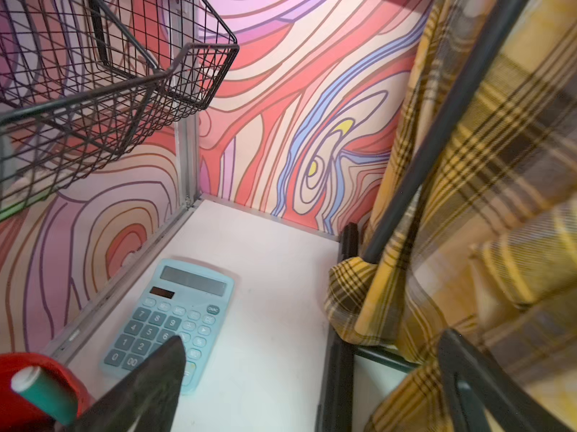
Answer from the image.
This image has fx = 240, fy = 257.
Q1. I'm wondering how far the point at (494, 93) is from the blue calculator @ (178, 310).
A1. 432 mm

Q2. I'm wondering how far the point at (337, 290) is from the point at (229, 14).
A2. 446 mm

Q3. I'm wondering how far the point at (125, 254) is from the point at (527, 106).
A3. 561 mm

